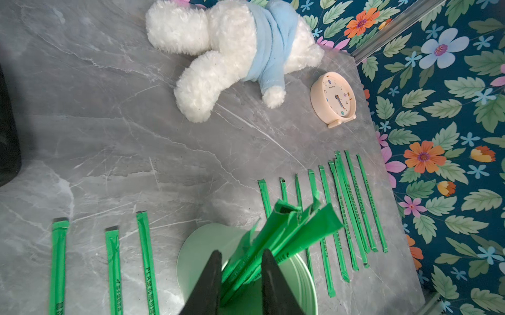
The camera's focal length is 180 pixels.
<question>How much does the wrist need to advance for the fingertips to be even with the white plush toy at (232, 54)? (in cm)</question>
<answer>Around 24.5 cm forward.</answer>
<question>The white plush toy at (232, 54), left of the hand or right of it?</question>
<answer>Left, no doubt.</answer>
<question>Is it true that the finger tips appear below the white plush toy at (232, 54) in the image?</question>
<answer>Yes.</answer>
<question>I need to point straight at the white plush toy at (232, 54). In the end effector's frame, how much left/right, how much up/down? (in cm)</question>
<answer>The gripper should go 1.8 cm left and 9.8 cm up.</answer>
